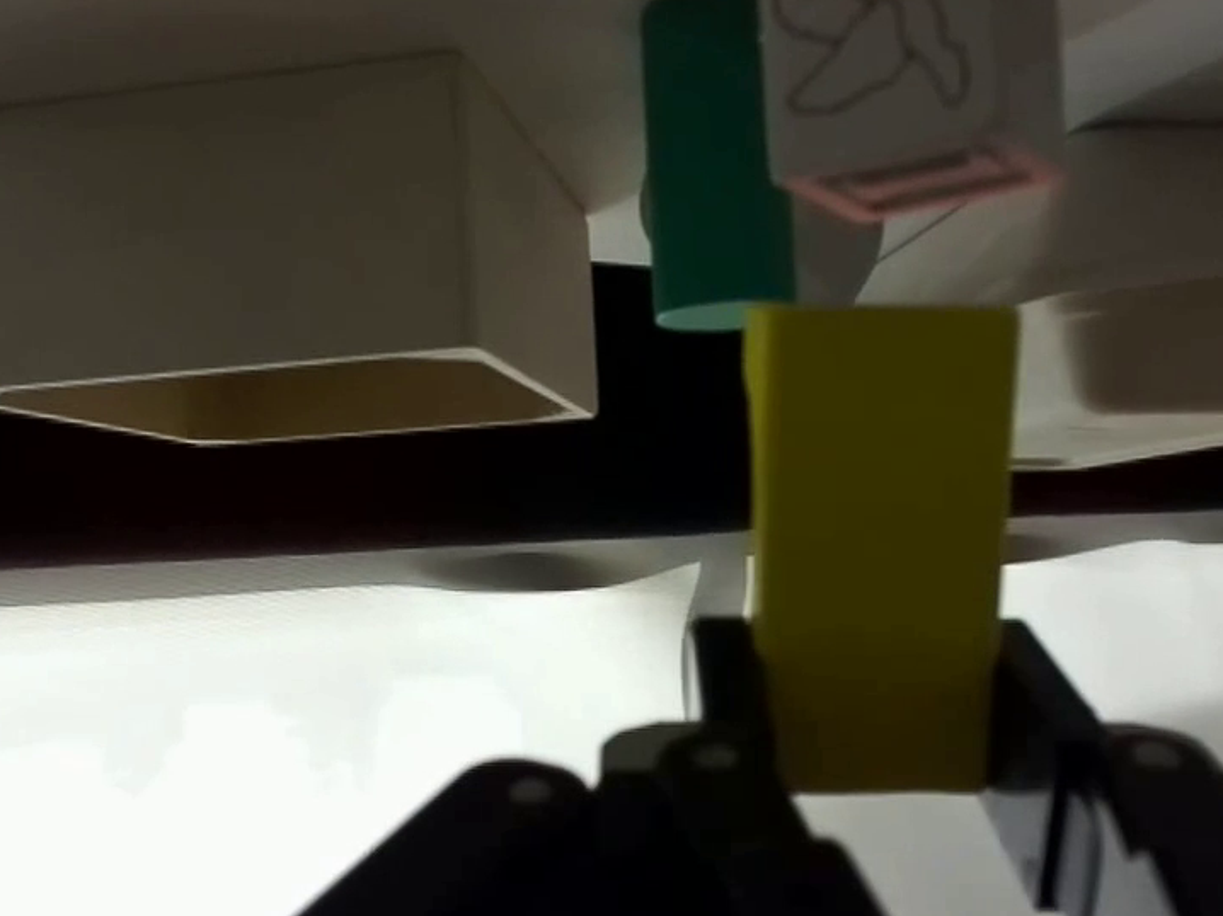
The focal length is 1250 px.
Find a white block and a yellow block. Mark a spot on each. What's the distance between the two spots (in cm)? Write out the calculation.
White block: pixel (910, 40), depth: about 14.6 cm
Yellow block: pixel (879, 385), depth: about 14.3 cm
Gap across the image: about 4.1 cm
Depth gap = 14.6 - 14.3 = 0.3 cm
Straight-line distance = sqrt(gap across the image^2 + depth gap^2) = sqrt(4.1^2 + 0.3^2) = 4.1 cm
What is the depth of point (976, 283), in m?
0.351
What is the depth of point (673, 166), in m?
0.239
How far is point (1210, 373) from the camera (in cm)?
32.6
